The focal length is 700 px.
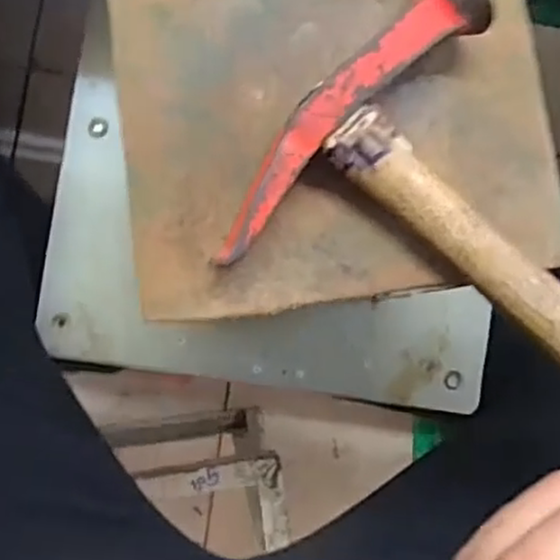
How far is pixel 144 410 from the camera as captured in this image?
1112 millimetres

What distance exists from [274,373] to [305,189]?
18.4 centimetres

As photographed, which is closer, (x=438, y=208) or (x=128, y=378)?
(x=438, y=208)

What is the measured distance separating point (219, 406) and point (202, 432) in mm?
50

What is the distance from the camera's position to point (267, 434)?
117.9 centimetres

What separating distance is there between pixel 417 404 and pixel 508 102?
0.220 meters

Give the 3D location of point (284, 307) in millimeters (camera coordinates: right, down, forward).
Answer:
(1, 11, 292)

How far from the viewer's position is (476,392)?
1.539 ft

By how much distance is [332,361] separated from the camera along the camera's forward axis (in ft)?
1.483

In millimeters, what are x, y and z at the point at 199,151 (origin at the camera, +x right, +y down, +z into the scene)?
(-33, -52, 282)

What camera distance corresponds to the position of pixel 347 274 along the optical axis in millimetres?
296

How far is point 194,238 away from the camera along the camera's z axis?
284 mm

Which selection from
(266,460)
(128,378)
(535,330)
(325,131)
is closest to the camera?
(325,131)

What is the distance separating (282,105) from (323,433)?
0.960m

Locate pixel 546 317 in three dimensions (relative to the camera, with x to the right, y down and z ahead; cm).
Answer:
(10.5, 1.4, 29.5)

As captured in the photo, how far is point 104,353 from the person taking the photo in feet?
1.428

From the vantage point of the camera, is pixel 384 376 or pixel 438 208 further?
pixel 384 376

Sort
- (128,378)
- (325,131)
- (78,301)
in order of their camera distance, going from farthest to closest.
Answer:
(128,378)
(78,301)
(325,131)

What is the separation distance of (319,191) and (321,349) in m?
0.175

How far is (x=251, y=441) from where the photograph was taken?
1.166m

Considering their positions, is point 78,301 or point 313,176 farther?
point 78,301

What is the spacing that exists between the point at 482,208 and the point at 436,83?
0.057 metres

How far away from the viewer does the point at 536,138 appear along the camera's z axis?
1.040ft
